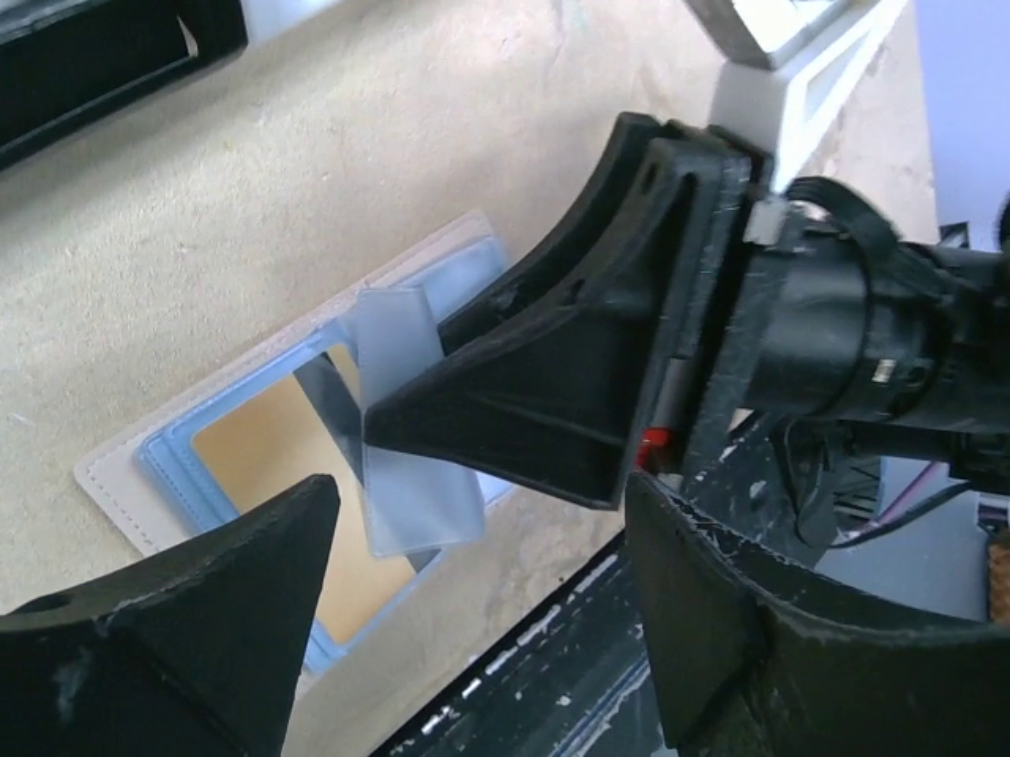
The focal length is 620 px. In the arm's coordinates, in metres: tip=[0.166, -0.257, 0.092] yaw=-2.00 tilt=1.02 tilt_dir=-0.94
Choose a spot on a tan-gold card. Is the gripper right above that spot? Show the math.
Tan-gold card: pixel (261, 464)
Going straight down, the gripper lands at: (344, 457)
Gap right in the image ≈ -0.027 m
Gap up in the image ≈ 0.000 m
Image right, in the arm's axes = (cos(yaw), sin(yaw)) = (cos(-2.00), sin(-2.00)) = (-0.416, -0.909)
Image up, in the arm's axes = (-sin(yaw), cos(yaw)) = (0.909, -0.416)
Move = gap right * image right + gap up * image up = -0.027 * (-0.416, -0.909) + 0.000 * (0.909, -0.416) = (0.011, 0.025) m
Target = tip + move = (0.166, -0.257) + (0.011, 0.025) = (0.177, -0.232) m
Length of the move = sqrt(0.011^2 + 0.025^2) = 0.027 m
Lined up (within 0.02 m)? 0.027 >= 0.02, so no
